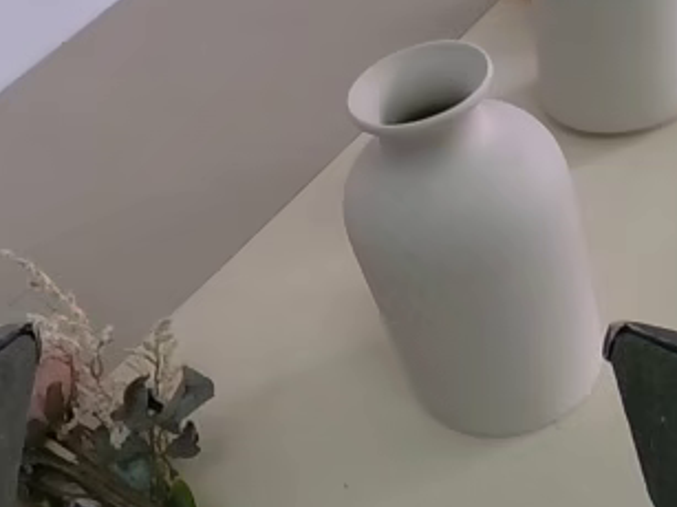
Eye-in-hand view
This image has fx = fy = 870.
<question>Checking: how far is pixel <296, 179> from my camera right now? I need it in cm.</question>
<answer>around 50.9 centimeters</answer>
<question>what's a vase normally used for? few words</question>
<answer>holding cut or dried flowers</answer>
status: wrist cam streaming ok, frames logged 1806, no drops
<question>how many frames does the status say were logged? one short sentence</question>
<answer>The status says 1806 frames were logged.</answer>
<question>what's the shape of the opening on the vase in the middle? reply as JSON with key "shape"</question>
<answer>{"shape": "round"}</answer>
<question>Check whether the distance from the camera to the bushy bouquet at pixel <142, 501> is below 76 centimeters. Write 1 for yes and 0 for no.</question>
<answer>1</answer>
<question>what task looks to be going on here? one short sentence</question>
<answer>The gripper seems to be putting flowers into a vase.</answer>
